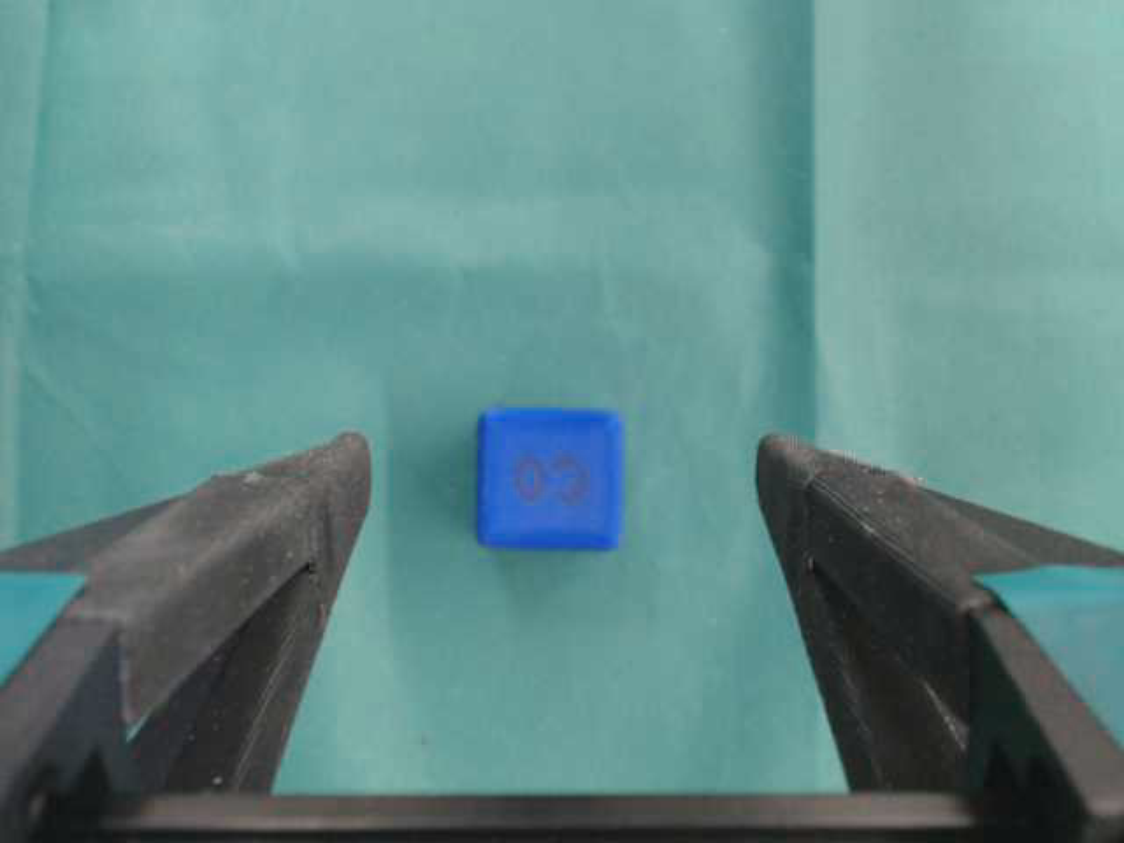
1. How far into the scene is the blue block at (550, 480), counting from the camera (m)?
Estimated at 0.302 m.
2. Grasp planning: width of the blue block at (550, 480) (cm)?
Approximately 3.9 cm.
